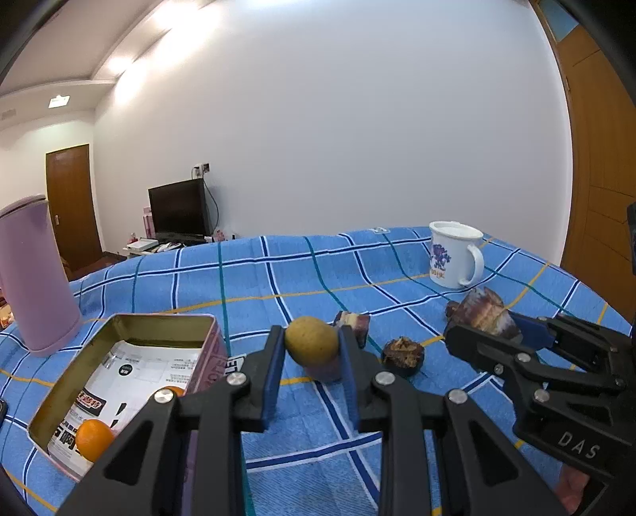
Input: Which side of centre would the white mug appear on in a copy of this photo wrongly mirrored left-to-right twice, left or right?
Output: right
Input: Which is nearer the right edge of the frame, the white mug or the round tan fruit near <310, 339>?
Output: the white mug
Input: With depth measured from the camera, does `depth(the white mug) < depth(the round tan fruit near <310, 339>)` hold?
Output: no
